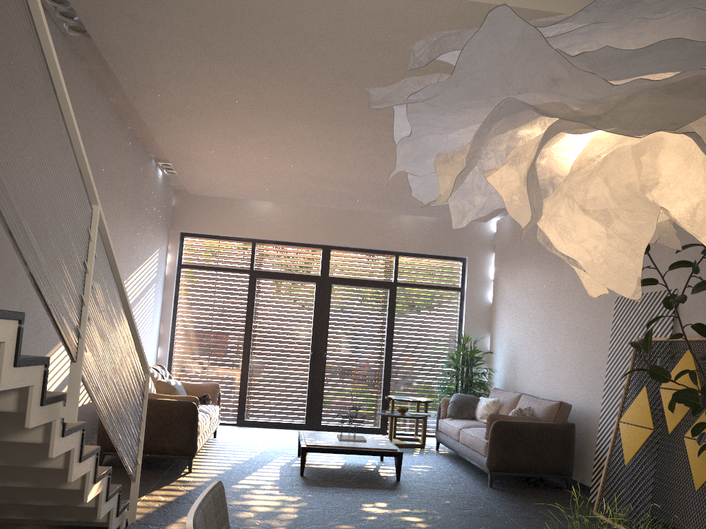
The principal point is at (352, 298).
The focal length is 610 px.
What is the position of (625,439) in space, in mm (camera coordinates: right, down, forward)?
(2369, 1227, 5305)

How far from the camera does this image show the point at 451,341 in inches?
389

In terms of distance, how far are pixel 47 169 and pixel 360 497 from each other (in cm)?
408

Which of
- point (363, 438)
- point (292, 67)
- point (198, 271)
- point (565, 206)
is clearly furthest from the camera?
point (198, 271)

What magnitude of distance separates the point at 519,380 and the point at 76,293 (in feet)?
22.6

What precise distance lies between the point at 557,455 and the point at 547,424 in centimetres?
33

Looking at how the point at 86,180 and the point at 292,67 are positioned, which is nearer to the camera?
the point at 86,180

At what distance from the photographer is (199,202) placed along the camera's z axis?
9.42 metres

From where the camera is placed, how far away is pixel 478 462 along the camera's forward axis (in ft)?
21.4

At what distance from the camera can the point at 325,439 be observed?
665 cm

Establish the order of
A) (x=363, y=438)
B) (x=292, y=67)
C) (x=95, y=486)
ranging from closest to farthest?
(x=95, y=486) → (x=292, y=67) → (x=363, y=438)

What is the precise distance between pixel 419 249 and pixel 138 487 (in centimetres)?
651

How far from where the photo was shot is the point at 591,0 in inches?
146

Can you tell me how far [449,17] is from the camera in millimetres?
3822

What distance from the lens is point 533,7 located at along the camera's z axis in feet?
12.0

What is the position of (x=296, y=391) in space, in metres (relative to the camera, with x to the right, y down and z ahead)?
(-0.89, 1.46, 9.55)

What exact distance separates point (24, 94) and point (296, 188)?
250 inches

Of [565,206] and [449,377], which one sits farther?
[449,377]

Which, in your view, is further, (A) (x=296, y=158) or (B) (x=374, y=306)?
(B) (x=374, y=306)

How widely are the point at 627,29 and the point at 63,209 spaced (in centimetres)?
213

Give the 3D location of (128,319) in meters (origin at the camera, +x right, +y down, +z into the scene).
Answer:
(-1.33, 0.13, 3.61)

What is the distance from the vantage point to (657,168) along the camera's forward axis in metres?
1.11

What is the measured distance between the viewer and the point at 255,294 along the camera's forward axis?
9512 millimetres
